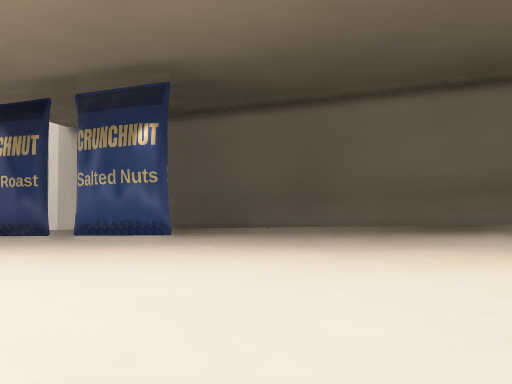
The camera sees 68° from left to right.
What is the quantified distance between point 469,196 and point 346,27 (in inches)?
25.65

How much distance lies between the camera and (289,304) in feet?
0.547

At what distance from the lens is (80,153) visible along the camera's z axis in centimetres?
87.8

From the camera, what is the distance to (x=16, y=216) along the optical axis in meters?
0.929

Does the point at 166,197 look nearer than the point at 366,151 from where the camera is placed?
Yes

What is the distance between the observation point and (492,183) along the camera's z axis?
108.8 cm

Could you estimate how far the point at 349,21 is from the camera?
0.740 metres

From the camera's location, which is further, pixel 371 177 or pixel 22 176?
pixel 371 177

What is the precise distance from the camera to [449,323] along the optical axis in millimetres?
134

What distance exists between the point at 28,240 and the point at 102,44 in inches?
17.02

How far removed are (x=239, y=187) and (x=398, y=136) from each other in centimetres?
53.8

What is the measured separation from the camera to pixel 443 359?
0.101m

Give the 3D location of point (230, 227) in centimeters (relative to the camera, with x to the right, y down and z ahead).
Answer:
(-8.8, 12.3, 131.5)

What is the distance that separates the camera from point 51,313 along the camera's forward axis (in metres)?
0.159

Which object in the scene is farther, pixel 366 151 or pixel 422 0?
pixel 366 151

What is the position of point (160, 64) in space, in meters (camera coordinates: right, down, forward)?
(-0.233, -0.311, 0.929)

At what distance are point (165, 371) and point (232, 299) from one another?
0.273 ft

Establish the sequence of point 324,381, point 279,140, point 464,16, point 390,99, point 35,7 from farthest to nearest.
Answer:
point 279,140, point 390,99, point 464,16, point 35,7, point 324,381

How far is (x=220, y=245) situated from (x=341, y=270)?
270mm

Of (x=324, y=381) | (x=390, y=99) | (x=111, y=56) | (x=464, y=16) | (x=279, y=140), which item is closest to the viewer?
(x=324, y=381)

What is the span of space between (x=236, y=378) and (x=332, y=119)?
3.937 feet

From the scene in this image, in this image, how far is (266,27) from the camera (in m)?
0.757

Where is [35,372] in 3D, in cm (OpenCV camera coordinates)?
(-5.7, 4.6, 9.8)
